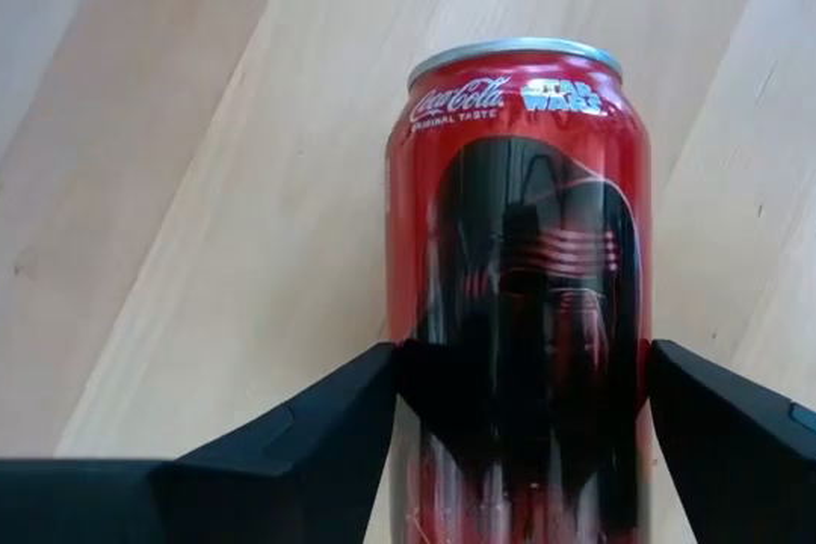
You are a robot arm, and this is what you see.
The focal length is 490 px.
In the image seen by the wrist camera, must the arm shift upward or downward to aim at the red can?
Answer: Up
